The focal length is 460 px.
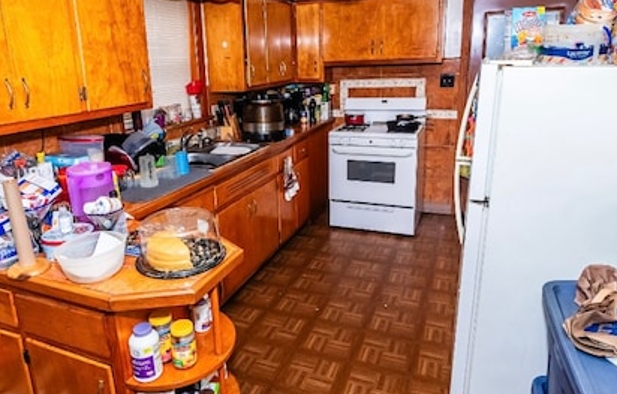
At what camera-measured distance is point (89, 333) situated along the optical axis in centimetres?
138

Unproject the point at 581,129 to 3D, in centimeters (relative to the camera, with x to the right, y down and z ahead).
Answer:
(88, -22, 155)

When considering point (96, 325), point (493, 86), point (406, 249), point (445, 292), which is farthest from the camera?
point (406, 249)

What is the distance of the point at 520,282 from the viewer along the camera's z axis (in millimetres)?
1752

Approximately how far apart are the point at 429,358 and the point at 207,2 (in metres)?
2.76

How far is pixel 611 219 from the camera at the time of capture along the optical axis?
1599mm

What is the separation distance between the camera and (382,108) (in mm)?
4527

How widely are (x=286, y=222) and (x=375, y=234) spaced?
855 mm

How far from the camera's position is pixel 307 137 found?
3.97 m

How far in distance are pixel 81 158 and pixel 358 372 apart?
67.3 inches

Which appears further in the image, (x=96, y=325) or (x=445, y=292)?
(x=445, y=292)

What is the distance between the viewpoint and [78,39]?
1948 millimetres

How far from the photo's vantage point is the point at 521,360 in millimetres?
1840

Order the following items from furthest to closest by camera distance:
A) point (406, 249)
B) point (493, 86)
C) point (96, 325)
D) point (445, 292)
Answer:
point (406, 249)
point (445, 292)
point (493, 86)
point (96, 325)

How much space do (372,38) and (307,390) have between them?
3064 mm

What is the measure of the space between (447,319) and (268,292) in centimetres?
114

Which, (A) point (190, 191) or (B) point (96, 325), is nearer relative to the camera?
(B) point (96, 325)

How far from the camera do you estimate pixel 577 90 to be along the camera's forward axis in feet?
4.97

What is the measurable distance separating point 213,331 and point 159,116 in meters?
1.79

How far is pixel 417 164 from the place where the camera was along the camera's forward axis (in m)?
3.89

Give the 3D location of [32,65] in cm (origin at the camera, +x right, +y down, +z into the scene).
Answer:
(-113, -54, 177)

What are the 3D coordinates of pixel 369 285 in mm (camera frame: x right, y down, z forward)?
(409, 607, 3223)

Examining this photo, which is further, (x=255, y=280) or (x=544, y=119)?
(x=255, y=280)
